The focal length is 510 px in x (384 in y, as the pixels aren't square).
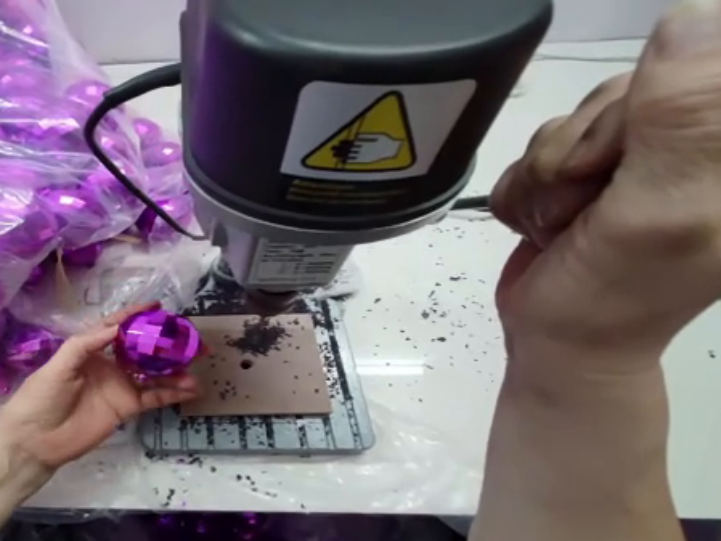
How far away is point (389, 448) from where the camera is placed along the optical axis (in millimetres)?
405

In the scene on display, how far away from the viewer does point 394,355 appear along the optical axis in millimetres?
476

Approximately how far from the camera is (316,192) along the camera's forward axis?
6.07 inches

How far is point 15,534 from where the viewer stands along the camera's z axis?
1.149ft

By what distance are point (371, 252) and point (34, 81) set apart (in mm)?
370

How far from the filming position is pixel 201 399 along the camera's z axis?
1.175 ft

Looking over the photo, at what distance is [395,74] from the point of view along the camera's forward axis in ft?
0.427

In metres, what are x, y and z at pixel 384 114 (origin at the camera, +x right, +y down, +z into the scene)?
(0.003, -0.047, 0.137)

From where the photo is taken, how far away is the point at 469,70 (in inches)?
5.48

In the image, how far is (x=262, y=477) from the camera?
36.4 cm

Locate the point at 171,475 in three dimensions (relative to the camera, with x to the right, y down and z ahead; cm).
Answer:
(-12.9, 20.2, 34.2)

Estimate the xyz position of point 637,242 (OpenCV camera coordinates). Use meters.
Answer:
(0.059, -0.007, 0.158)

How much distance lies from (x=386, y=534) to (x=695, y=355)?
36.5 cm

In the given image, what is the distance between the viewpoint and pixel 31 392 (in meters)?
0.244
